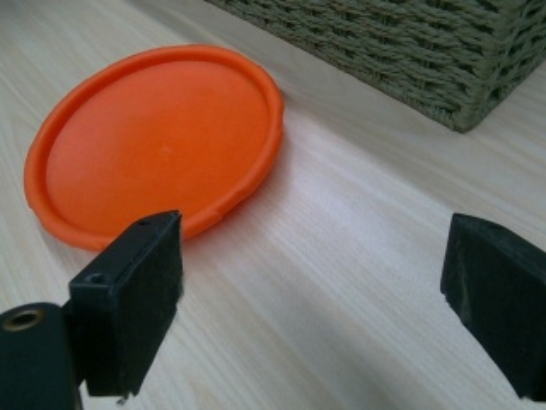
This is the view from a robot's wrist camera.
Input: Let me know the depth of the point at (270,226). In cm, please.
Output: Roughly 18.9 cm from the viewpoint.
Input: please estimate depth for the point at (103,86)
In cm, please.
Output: Its depth is about 24.4 cm.
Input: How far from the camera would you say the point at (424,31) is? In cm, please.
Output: Its depth is about 17.5 cm.
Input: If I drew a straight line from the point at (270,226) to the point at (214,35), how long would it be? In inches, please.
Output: My estimate is 7.0 in.
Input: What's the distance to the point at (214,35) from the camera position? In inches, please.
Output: It's about 11.3 in away.
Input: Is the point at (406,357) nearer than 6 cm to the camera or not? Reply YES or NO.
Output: NO
